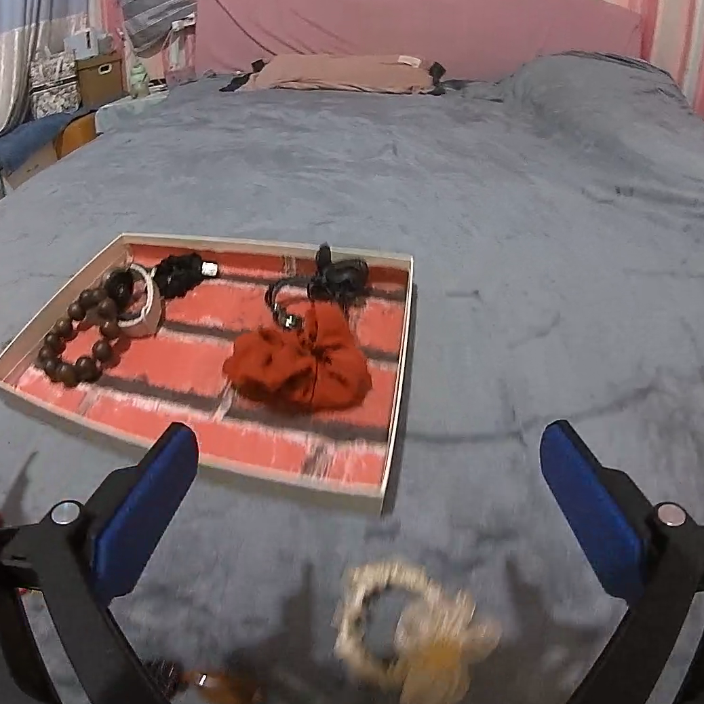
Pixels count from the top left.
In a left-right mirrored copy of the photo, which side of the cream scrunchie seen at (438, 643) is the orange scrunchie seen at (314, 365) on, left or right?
right
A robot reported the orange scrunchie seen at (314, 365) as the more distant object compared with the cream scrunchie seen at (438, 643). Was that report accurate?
yes
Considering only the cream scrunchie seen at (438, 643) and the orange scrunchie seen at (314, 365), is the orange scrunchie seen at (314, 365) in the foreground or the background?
the background
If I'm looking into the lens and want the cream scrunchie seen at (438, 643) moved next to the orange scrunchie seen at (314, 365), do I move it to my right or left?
right
